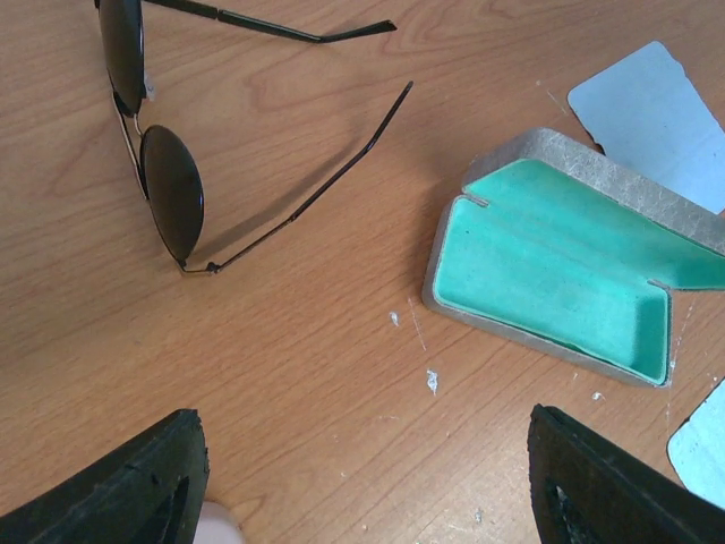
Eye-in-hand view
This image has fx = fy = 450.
- How much deeper does the point at column 300, row 256 sit in the image than the sunglasses @ column 173, row 196 (cm)?
- 4.7 centimeters
- Depth of the point at column 432, row 149 minus depth of the point at column 418, row 367 (cm)?
- 3.5 centimeters
- Estimate the true distance between the table @ column 296, row 341 and the sunglasses @ column 173, row 196. Use cm.
- 8.6 centimeters
